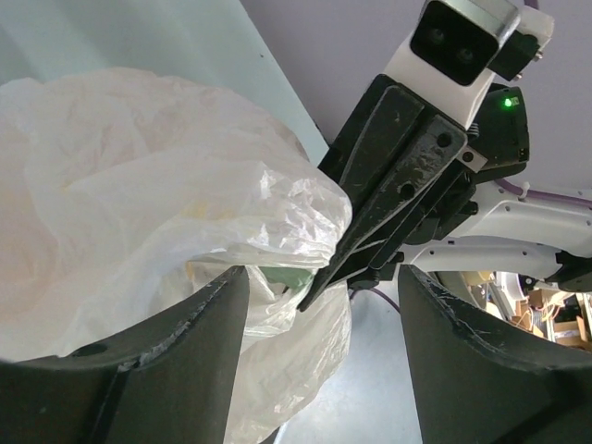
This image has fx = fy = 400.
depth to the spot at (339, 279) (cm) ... 22.7
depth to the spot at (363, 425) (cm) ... 58.4
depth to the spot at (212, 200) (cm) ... 16.8
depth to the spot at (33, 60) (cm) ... 36.9
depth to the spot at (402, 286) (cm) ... 13.5
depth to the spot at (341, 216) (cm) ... 18.5
